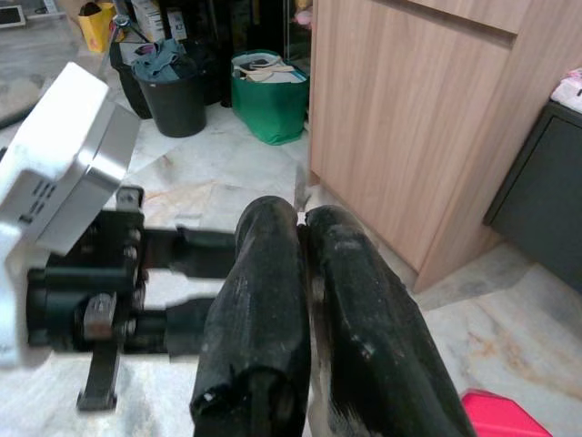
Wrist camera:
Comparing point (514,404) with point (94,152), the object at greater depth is point (514,404).
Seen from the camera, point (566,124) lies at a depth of 73.6 cm.
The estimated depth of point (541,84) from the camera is 72.3 cm.
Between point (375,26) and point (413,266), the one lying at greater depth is point (413,266).
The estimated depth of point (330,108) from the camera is 112.6 cm.
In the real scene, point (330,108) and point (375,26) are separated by 30.6 cm, point to point.
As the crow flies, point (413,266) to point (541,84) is 54.7 cm.
